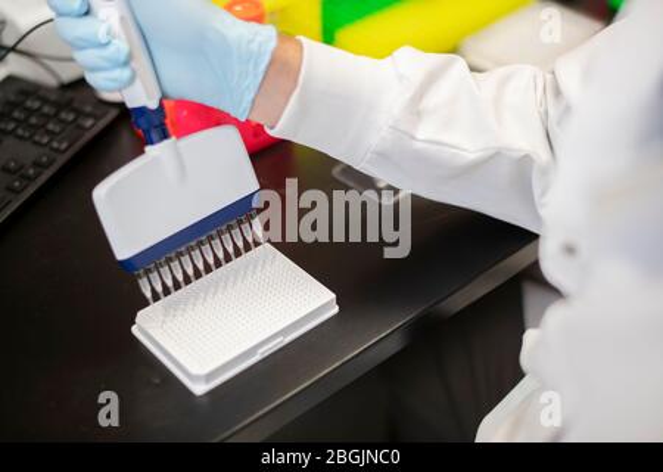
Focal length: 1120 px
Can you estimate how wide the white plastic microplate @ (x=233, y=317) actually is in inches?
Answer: Around 2.8 in, I'd say.
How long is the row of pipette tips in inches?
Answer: I'd put the row of pipette tips at 4.0 in.
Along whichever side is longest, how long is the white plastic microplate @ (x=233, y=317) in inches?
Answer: Best guess, 5.1 in.
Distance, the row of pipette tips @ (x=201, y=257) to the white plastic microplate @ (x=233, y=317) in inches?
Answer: About 2.2 in.
